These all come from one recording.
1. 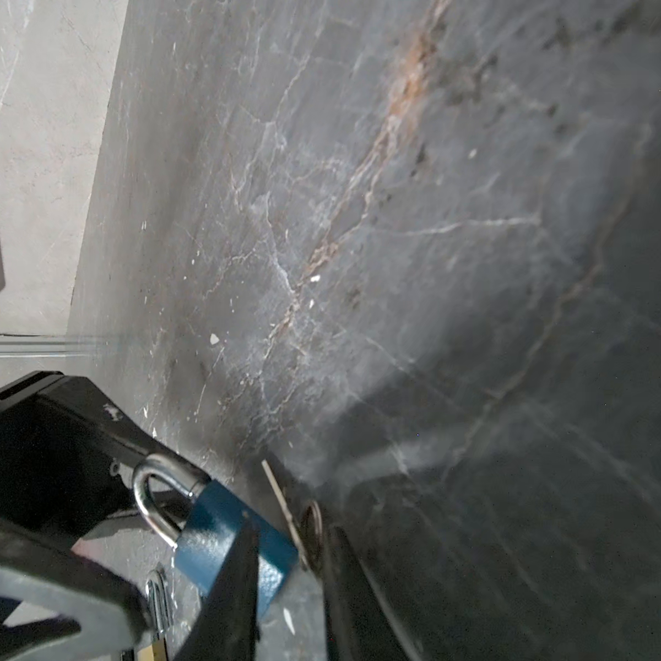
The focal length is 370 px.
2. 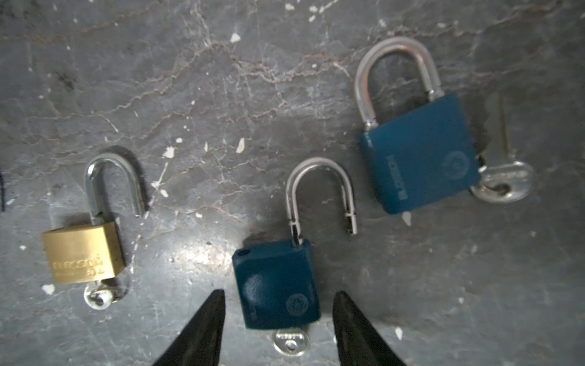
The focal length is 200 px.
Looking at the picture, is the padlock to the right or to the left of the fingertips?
Right

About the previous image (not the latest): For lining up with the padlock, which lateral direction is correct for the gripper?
Left

